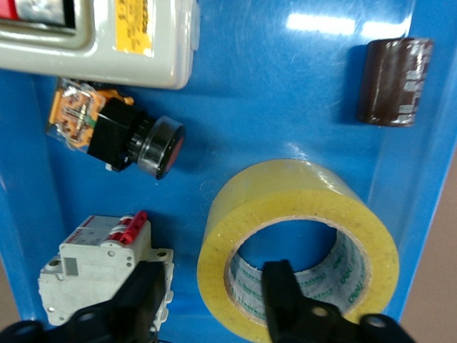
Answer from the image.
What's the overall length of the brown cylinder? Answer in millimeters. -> 42 mm
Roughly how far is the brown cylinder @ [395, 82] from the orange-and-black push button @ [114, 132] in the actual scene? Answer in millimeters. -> 146 mm
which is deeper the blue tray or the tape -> the blue tray
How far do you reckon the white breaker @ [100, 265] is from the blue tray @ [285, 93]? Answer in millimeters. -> 154 mm
